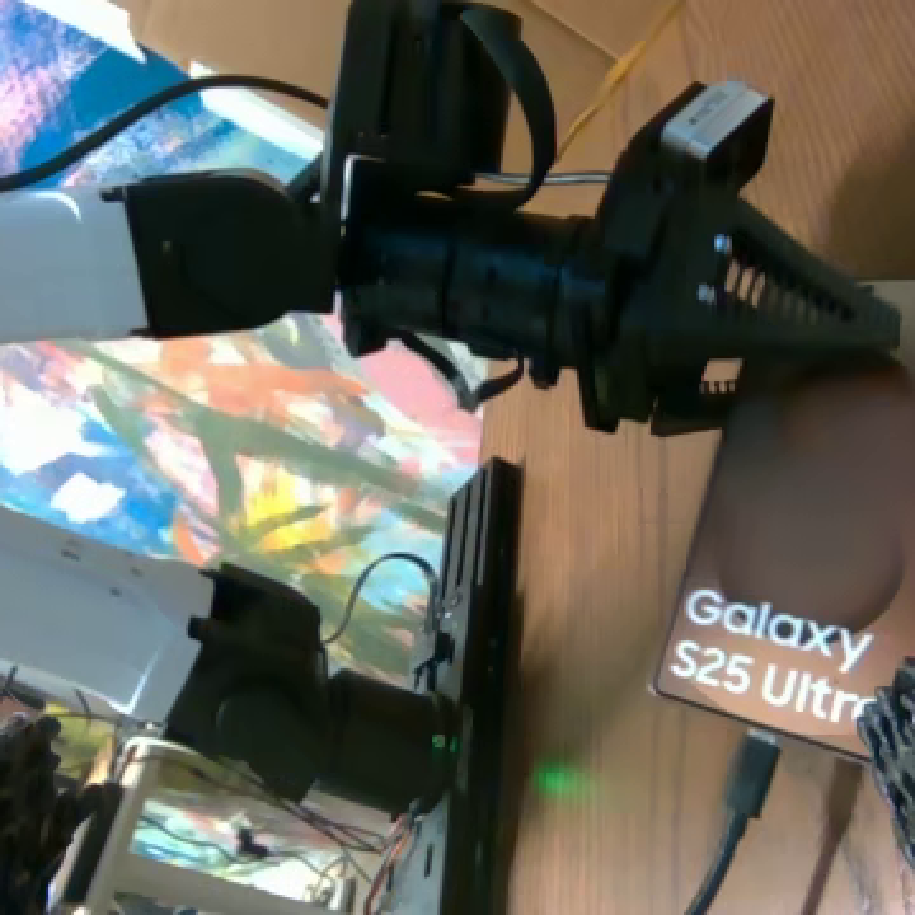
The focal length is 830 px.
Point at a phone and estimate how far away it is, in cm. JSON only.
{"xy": [812, 606], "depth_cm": 26.1}
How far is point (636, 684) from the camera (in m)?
0.354
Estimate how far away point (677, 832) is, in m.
0.299
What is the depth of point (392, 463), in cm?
116.8
